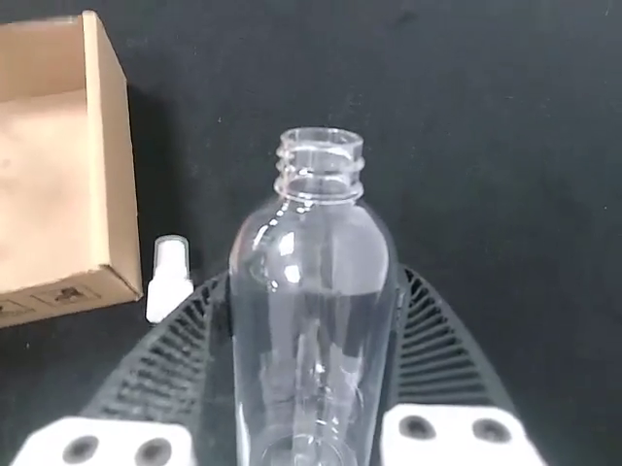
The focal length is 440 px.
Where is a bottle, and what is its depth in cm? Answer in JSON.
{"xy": [314, 269], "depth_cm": 12.4}
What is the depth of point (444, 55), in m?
0.313
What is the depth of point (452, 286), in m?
0.240
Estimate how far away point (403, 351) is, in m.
0.115
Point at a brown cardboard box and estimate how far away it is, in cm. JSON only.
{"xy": [68, 193], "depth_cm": 26.7}
